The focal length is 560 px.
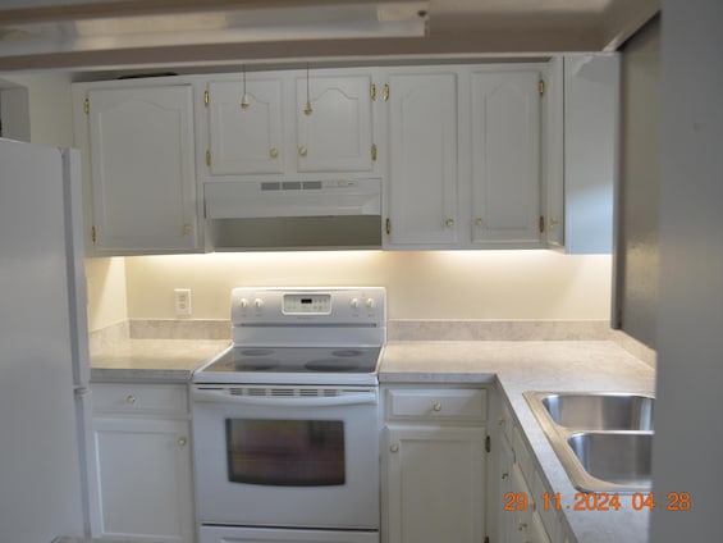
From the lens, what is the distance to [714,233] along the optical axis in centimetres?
36

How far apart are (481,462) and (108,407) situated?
1.60 m

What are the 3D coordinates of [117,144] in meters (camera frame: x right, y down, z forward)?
(-1.14, -0.59, 2.58)

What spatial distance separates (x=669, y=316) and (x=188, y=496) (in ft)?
7.76

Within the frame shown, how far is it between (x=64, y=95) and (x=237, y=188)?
93 cm

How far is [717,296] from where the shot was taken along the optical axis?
35cm

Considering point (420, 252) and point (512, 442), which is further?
point (420, 252)

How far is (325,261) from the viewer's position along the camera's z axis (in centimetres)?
280

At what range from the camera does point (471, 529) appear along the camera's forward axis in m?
2.28

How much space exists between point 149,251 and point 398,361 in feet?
4.16

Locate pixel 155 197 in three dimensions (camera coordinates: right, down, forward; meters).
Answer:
(-0.96, -0.34, 2.57)

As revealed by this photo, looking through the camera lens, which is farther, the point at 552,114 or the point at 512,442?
the point at 552,114

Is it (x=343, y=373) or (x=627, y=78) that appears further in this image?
(x=343, y=373)

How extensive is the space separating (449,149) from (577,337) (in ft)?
3.70

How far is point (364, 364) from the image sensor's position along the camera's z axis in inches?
94.3

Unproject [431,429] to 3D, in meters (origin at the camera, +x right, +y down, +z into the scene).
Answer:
(0.29, 0.64, 2.25)

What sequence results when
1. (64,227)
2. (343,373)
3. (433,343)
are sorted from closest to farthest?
(64,227)
(343,373)
(433,343)

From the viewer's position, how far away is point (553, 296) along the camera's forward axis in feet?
8.97

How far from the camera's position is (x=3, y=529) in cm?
86

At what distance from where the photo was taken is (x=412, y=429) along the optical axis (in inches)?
88.9

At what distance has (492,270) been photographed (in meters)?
2.75

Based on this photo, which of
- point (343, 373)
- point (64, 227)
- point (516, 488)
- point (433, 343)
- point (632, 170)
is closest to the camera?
point (632, 170)

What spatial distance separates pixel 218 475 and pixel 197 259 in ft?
3.64
